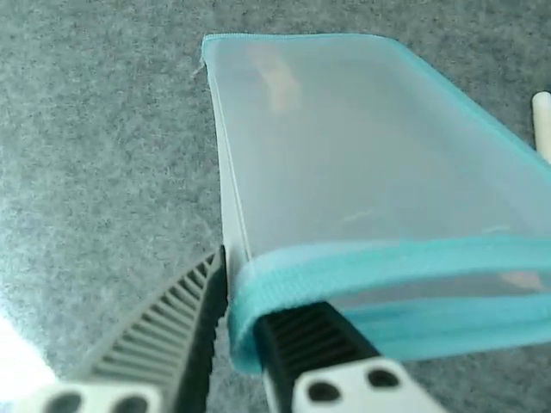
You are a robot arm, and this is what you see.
- what is distance of pixel (143, 22) to the camera
Reply in plain English.
- Somewhere near 25.2cm.
- Which sits closer to the camera, pixel (15, 371) or pixel (106, 350), in this frame? Reply in plain English.
- It looks like pixel (106, 350) is nearer.
- camera to pixel (220, 129) distance pls
Reply in plain English.
- The camera is 21.1cm from pixel (220, 129).
- Please estimate how far pixel (133, 373) lies from pixel (163, 167). Reply in plain English.
- Estimated: 16.9cm.
- closest to cam between pixel (133, 373) and pixel (137, 252)? Reply in plain English.
- That would be pixel (133, 373).
- does pixel (163, 167) sit further than 34cm away from the lens
True or false?
- false
- Please determine how far apart pixel (15, 371) and pixel (143, 22) are. Reply in plain English.
- I get 22.0cm.
